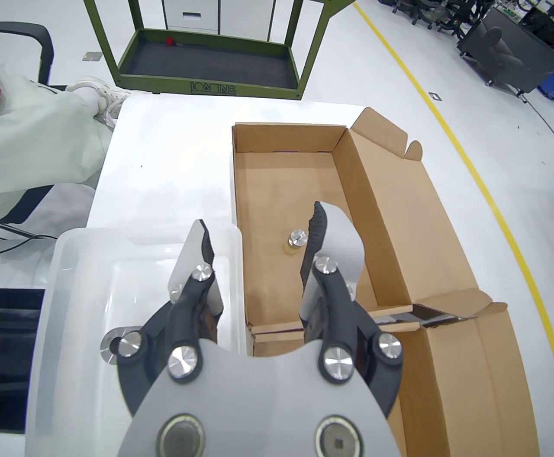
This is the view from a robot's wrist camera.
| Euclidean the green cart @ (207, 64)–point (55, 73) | 4.1 feet. |
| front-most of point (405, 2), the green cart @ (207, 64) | The green cart @ (207, 64). |
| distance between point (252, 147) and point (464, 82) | 10.4 feet. |
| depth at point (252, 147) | 1.3 feet. |
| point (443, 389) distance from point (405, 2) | 15.0 feet. |
